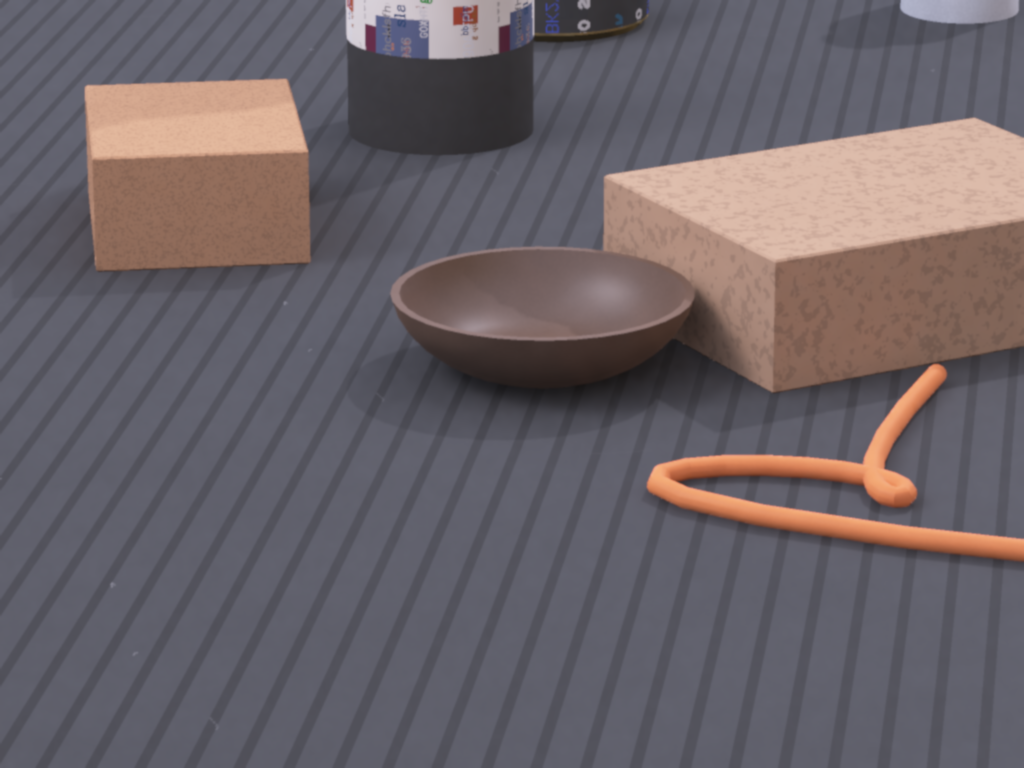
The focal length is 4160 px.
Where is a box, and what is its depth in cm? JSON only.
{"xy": [839, 250], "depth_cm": 139.3}
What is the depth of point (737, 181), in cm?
146.8
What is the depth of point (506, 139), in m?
1.681
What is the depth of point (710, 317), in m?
1.425
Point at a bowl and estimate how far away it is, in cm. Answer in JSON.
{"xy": [544, 309], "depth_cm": 145.6}
